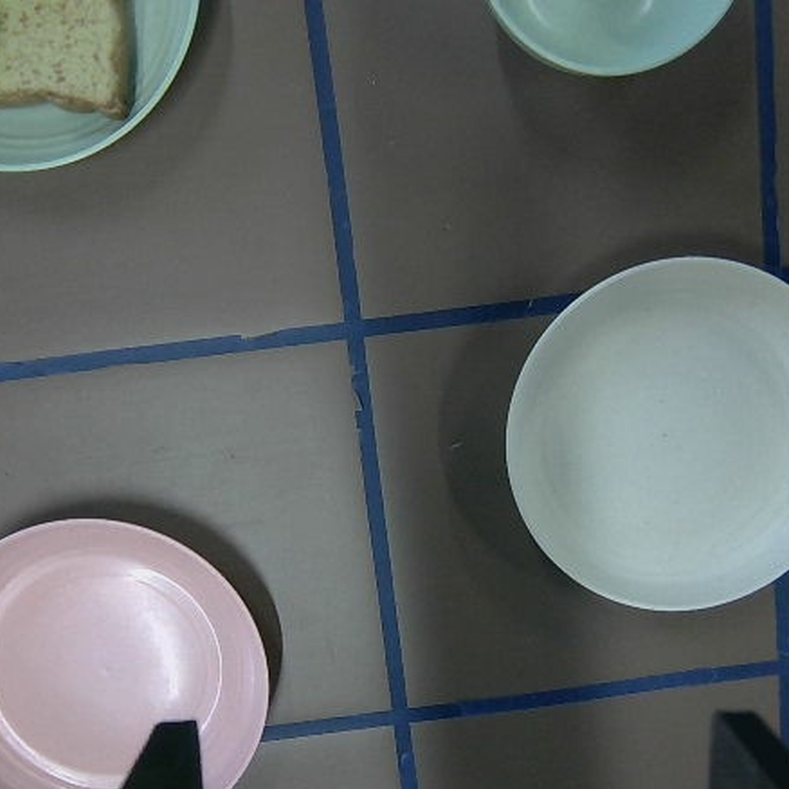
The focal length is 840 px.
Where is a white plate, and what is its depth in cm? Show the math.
Location: (687, 409)
Edge pixels: (683, 258), (683, 607)
Size in pixels = 607 - 258 = 349 px
Actual size ≈ 20.3 cm
Distance = focal length · actual size / size in pixels = 840 · 20.3 / 349 = 48.9 cm
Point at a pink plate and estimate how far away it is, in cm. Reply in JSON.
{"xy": [85, 631], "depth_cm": 50.2}
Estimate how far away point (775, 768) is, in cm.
12.5
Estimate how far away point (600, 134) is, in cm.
46.7
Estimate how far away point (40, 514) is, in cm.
49.4
